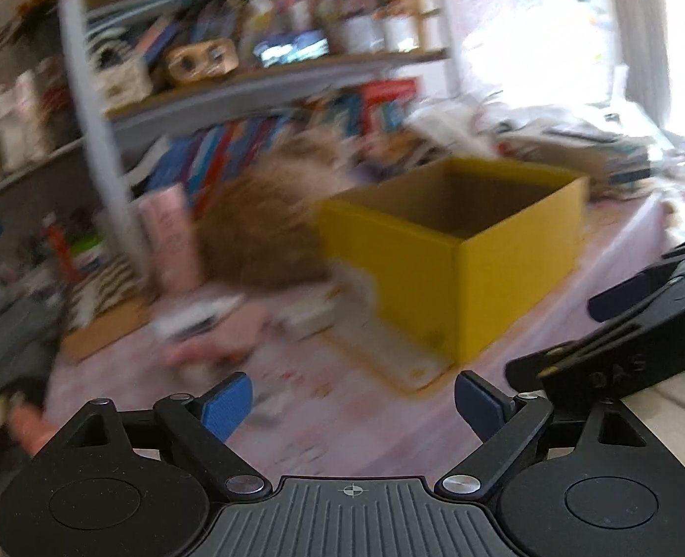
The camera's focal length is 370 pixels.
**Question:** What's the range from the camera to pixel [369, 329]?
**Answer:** ~38.7 cm.

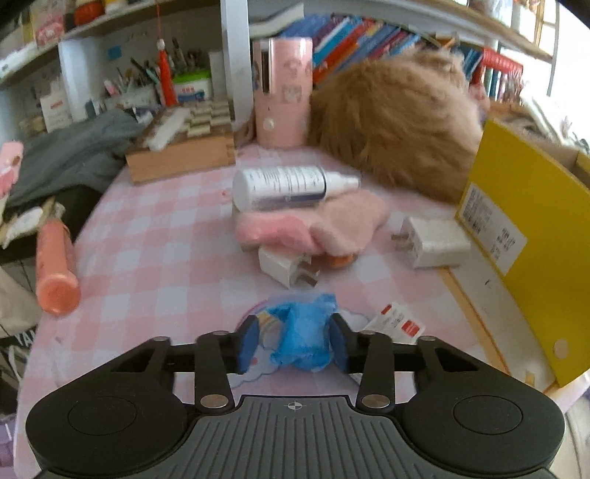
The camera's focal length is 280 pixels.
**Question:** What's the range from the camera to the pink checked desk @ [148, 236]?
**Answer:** ~24.8 cm.

